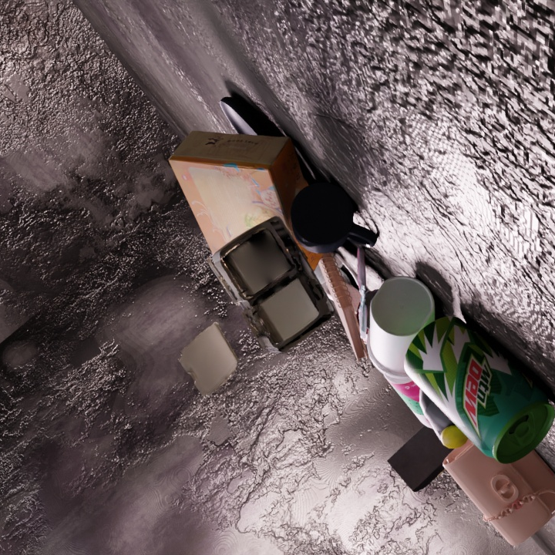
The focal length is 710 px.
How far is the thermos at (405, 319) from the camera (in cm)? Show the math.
Edge pixels: (420, 280), (376, 361)
Physical size parallel to the image plane ≈ 11.5 cm
Size in pixels = √((420 − 376)² + (361 − 280)²) = 92 px
Depth = focal length × physical size / size in pixels = 710 × 11.5 / 92 = 88.8 cm
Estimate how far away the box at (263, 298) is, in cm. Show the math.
Edge pixels: (179, 359), (316, 277)
Physical size parallel to the image plane ≈ 19.1 cm
Size in pixels = √((316 − 179)² + (359 − 277)²) = 160 px
Depth = focal length × physical size / size in pixels = 710 × 19.1 / 160 = 84.8 cm
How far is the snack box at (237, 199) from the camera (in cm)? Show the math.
Edge pixels: (179, 184), (307, 184)
Physical size parallel to the image plane ≈ 16.6 cm
Size in pixels = 307 − 179 = 128 px
Depth = focal length × physical size / size in pixels = 710 × 16.6 / 128 = 92.1 cm
